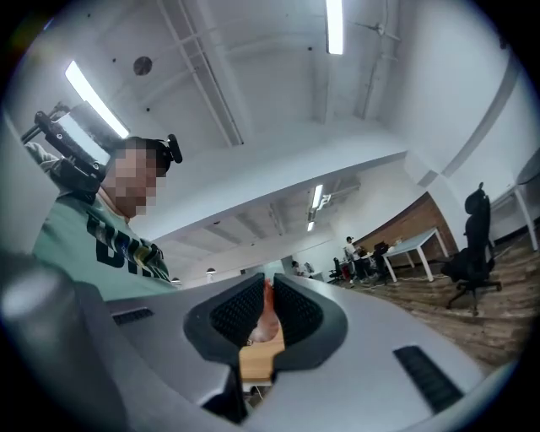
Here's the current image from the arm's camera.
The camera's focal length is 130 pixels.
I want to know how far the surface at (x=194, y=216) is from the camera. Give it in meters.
1.651 meters
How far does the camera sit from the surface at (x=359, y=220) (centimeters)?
410.7 centimeters
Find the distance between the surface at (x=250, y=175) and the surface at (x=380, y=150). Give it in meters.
2.100 meters
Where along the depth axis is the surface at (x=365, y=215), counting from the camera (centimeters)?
368.6 centimeters
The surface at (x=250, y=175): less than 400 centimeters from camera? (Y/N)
Y
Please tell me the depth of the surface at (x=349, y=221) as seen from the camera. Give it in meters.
4.830 meters
